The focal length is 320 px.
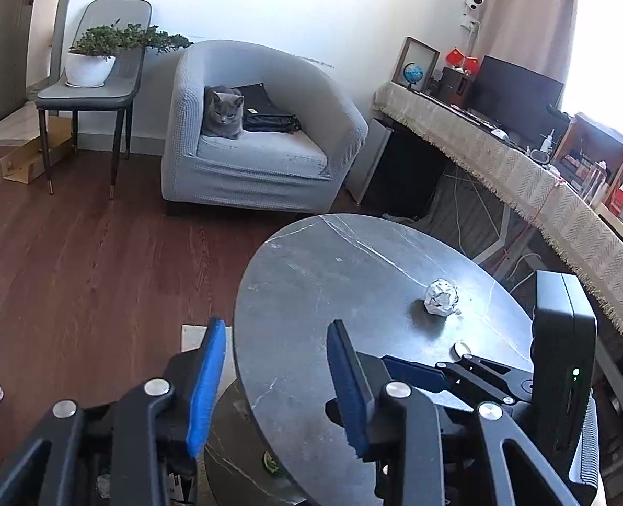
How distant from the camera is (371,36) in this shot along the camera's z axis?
142.0 cm

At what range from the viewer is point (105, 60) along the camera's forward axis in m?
0.88

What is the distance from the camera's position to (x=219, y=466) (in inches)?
18.54

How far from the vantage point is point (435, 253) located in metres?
0.51

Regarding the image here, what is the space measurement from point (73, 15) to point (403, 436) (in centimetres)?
180.6

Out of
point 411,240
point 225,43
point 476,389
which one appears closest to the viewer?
point 476,389

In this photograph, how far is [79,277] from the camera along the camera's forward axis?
0.80 m

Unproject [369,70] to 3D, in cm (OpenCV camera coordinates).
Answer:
(34.6, -99.4, 155.0)

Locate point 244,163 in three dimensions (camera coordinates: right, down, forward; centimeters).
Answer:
(-22.5, -30.4, 104.7)

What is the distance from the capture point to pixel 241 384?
230 millimetres

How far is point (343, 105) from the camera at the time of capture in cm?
113.6

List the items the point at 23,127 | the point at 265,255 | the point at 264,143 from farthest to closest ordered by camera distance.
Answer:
the point at 23,127
the point at 264,143
the point at 265,255

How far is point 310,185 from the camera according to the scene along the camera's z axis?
1.20 meters

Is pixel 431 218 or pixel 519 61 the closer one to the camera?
pixel 519 61

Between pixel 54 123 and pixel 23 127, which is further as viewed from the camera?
pixel 23 127

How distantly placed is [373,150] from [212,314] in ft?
4.03

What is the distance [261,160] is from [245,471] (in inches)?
36.51

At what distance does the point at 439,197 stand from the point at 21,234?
209.4cm

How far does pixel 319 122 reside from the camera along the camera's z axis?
4.007ft

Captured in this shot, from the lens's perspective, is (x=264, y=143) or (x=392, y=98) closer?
(x=264, y=143)

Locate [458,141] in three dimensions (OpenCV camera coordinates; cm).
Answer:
(62.3, -45.6, 118.8)

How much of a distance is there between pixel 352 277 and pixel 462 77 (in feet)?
5.71

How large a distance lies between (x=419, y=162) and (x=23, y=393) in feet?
6.40
